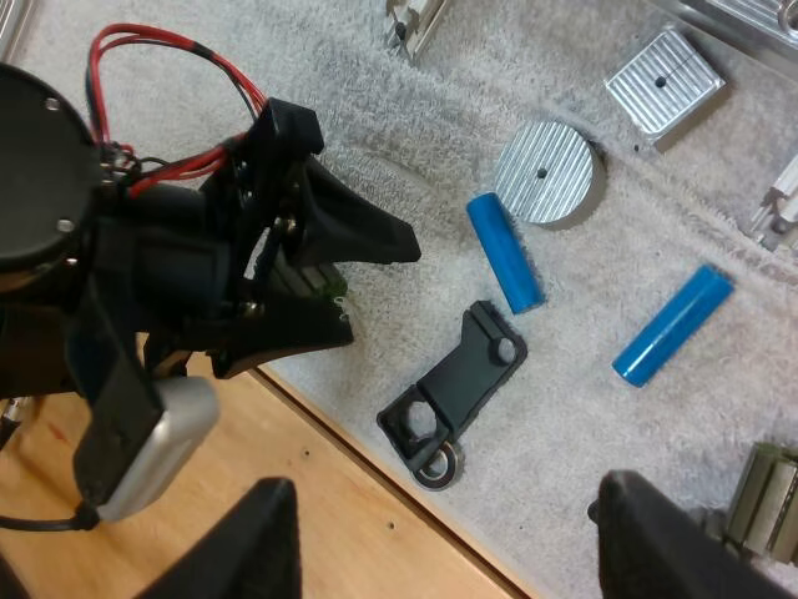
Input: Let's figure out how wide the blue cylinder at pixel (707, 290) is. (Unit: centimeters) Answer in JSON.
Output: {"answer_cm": 1.7}
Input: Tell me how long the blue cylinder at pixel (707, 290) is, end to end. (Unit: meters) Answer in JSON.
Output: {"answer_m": 0.065}
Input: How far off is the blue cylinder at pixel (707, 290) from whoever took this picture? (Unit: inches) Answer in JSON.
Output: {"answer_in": 13.8}
